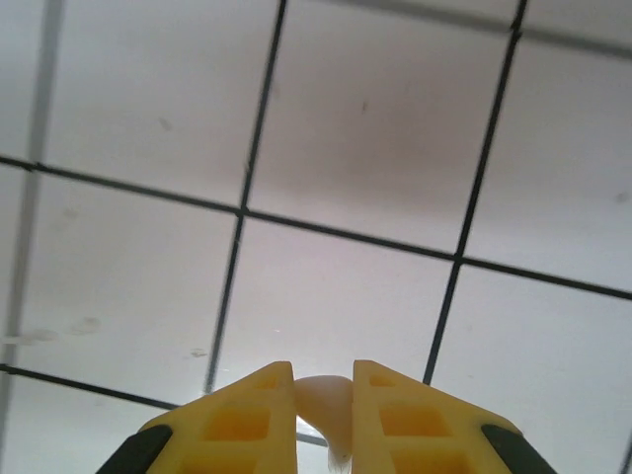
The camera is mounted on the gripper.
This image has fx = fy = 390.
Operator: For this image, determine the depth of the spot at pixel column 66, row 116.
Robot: 0.176 m
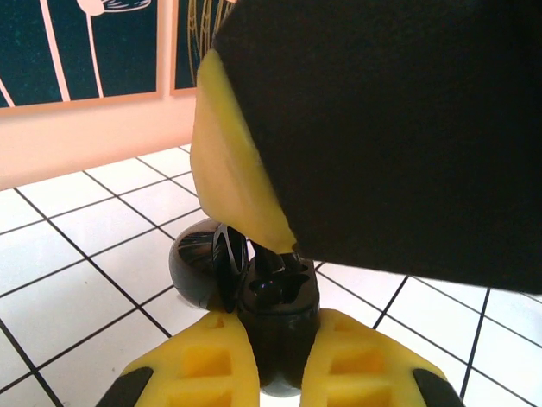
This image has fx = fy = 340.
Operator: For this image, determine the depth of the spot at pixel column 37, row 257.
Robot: 0.385 m
